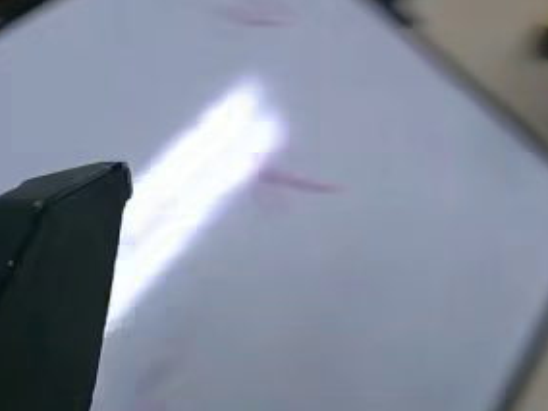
Question: From where the camera sits, does pixel [56, 76] lie nearer than pixel [535, 207]? Yes or no?
Answer: Yes.

Question: Please determine how far apart pixel [365, 14] and pixel [462, 288] are. Use centimeters. Tell me briefly.
Answer: Estimated: 11.0 cm.

Question: How far into the scene is pixel [62, 280], counting from the camera? Use centimeters. Tell me briefly.
Answer: Around 8.1 cm.

